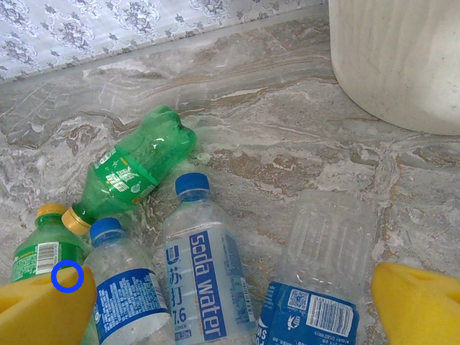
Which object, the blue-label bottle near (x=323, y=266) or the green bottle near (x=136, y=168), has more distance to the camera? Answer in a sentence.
In this photo, of the blue-label bottle near (x=323, y=266) and the green bottle near (x=136, y=168), the more distant one is the green bottle.
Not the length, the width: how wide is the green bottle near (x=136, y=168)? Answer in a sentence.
Measured across, the green bottle near (x=136, y=168) comes to 5.8 cm.
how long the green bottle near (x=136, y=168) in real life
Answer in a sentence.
The estimate for the length of the green bottle near (x=136, y=168) is 15.2 cm.
